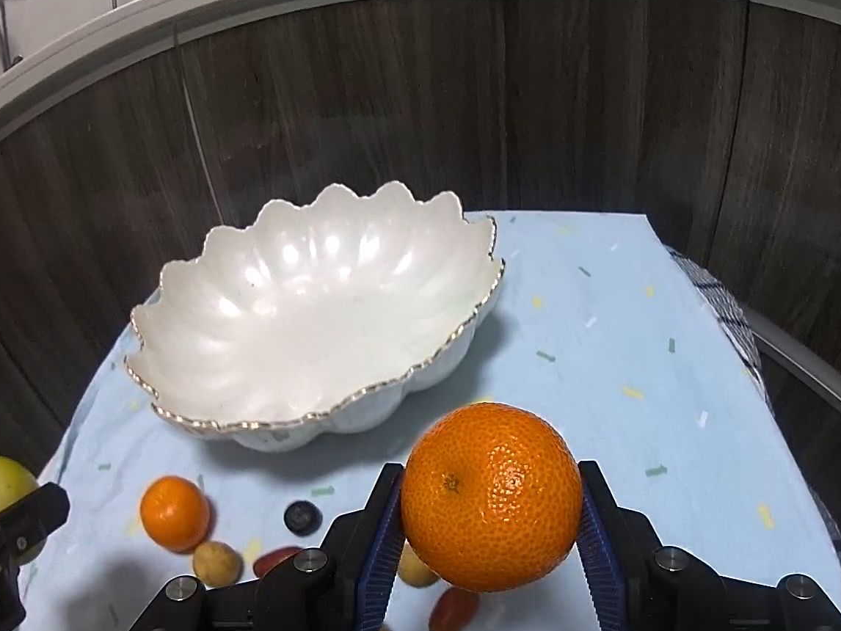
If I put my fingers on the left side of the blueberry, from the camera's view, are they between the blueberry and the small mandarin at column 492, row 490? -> no
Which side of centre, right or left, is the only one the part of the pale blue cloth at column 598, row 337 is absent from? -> left
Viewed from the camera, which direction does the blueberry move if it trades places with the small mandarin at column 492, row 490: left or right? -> right
